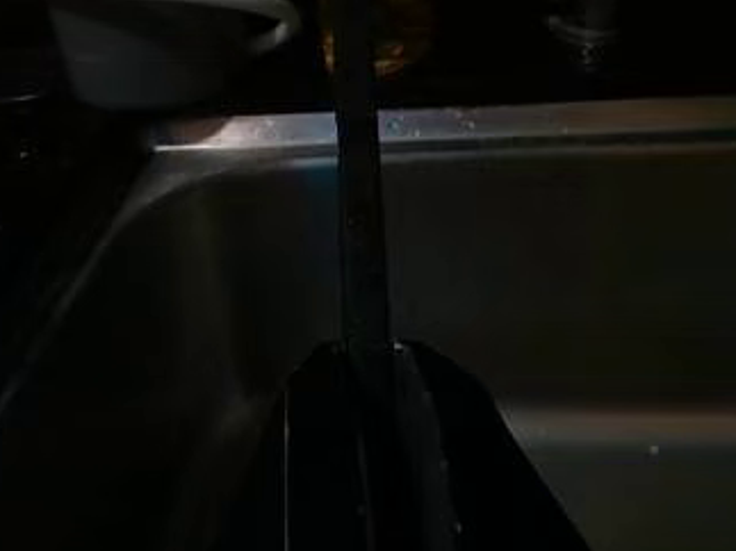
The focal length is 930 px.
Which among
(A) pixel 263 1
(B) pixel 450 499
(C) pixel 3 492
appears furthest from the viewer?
(A) pixel 263 1

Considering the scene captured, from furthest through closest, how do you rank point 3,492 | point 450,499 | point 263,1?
1. point 263,1
2. point 3,492
3. point 450,499

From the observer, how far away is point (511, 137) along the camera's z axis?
0.480 metres

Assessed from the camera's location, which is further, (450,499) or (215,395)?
(215,395)

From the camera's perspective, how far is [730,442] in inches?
21.16

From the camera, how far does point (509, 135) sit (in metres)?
0.481

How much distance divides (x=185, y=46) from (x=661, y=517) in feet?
1.169

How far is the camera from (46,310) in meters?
0.384

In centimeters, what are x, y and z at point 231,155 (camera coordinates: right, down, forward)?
(-7.3, -6.5, 48.8)

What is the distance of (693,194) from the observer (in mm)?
477

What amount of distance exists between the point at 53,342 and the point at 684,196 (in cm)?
31.4

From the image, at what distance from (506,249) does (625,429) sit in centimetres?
13.2

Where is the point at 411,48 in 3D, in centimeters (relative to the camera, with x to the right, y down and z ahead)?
(2.3, -12.5, 50.4)

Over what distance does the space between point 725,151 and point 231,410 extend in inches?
11.74

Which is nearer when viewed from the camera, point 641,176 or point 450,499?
point 450,499

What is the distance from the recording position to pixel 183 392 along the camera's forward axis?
49.8cm

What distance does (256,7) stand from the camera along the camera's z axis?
0.455 meters

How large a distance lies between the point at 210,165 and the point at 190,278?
2.41 inches

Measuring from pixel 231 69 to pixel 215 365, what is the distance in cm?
16.5

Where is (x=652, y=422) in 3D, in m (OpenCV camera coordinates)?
(0.161, 0.083, 0.546)

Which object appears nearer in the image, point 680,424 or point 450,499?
point 450,499

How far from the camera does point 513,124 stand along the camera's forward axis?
484mm

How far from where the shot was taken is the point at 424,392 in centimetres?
8.8
